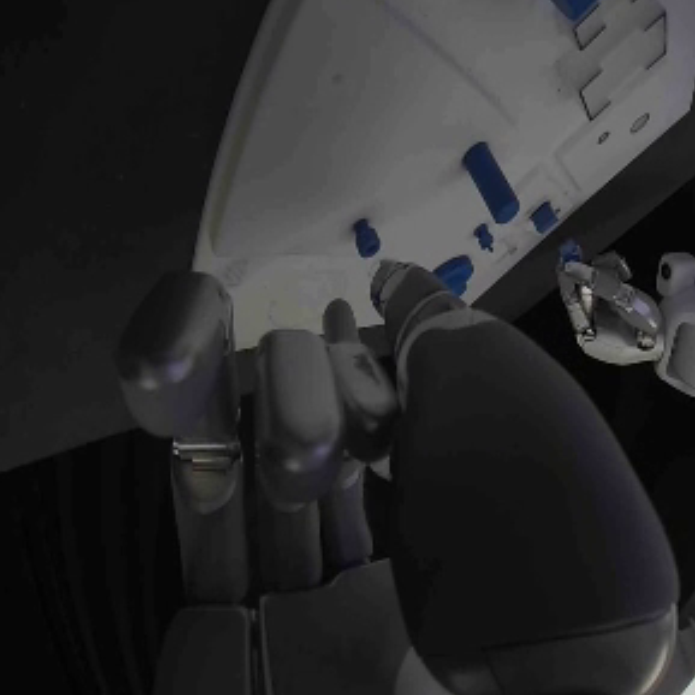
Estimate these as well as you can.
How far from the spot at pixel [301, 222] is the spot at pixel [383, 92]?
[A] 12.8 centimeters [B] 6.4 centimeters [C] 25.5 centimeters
B

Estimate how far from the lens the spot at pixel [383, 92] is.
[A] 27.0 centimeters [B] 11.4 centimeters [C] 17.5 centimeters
B

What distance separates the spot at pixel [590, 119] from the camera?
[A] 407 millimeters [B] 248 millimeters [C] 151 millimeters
C

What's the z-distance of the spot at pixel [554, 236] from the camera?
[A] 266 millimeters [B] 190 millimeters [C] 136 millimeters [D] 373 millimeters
D

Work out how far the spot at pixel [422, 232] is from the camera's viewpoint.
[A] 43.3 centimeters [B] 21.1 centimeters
B

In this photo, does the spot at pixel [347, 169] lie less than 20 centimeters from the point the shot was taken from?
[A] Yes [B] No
A

